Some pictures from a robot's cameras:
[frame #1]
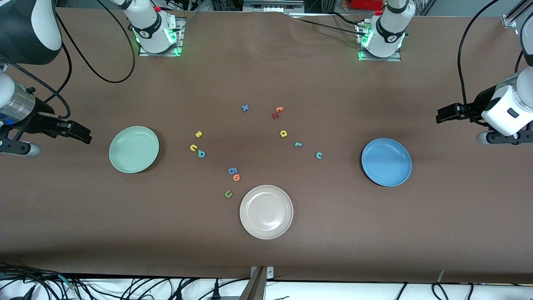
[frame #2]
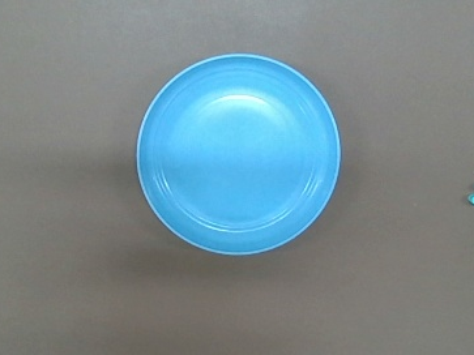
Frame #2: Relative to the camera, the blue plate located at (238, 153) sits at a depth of 50.9 centimeters.
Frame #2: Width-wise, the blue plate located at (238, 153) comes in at 19.8 centimeters.
